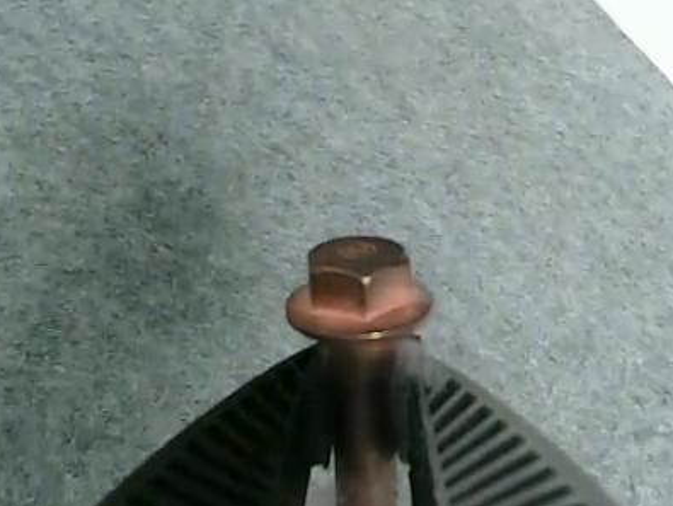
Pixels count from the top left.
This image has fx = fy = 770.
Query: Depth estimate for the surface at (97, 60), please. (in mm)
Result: 379
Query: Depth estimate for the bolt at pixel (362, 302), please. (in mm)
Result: 108
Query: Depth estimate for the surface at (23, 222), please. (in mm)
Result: 324
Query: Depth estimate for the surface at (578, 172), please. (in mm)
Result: 430
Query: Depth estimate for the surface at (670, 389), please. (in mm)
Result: 368
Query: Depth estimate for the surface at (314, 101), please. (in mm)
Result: 404
